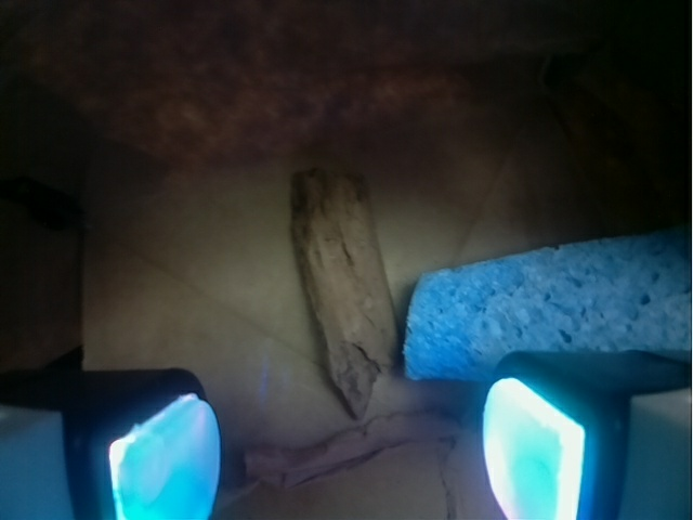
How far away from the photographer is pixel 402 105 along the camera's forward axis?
10.6 cm

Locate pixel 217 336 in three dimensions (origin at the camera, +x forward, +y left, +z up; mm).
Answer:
(102, 32, -20)

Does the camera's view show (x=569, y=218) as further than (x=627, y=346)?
Yes

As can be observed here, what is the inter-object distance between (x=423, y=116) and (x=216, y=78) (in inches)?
2.40

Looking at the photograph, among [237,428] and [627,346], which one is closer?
[627,346]

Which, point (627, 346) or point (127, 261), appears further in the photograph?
point (127, 261)

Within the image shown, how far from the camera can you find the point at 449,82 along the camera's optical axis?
0.334 feet

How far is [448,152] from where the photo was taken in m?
0.107

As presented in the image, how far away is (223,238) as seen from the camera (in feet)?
0.350

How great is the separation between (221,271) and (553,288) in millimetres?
86

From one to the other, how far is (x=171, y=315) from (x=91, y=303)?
2.6 centimetres

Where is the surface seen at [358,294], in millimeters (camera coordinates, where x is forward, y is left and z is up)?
(93, -8, -7)

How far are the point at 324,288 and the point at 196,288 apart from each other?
0.130 ft

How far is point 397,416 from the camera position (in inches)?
3.76

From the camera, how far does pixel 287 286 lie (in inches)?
4.08

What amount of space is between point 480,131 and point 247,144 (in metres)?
0.071

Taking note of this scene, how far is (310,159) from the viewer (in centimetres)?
10.9

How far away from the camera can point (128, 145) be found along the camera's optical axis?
0.321 feet

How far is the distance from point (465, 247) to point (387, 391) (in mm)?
46

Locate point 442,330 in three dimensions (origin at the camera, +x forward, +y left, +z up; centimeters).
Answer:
(8.1, -2.6, -1.5)

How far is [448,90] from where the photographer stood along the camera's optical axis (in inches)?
4.11
